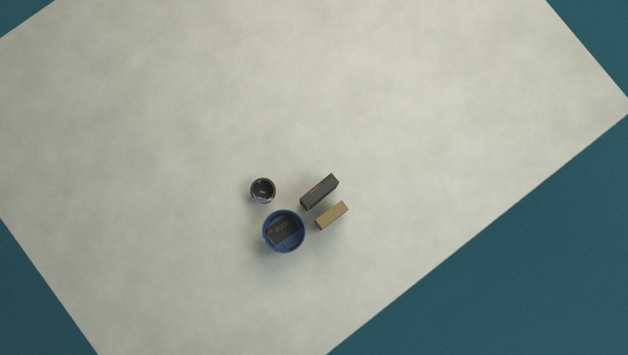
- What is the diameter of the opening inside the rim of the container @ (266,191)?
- 3.3 cm
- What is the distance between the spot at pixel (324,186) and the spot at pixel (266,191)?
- 12.3 cm
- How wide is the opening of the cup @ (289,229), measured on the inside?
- 6.5 cm
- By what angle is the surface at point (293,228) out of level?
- 0 deg
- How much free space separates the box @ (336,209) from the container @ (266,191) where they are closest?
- 7.5 cm
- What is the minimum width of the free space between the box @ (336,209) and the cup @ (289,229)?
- 1.6 cm
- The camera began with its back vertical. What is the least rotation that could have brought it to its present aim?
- 83 deg
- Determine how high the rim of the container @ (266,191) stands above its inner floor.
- 2.8 cm
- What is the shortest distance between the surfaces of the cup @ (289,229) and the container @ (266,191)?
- 2.0 cm
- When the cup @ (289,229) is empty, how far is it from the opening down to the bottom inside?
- 5.1 cm
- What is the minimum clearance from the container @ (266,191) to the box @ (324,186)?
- 4.1 cm
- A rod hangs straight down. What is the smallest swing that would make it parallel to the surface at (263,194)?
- 90 deg
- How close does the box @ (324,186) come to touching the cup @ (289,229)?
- 1.5 cm
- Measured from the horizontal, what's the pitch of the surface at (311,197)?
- 0 deg
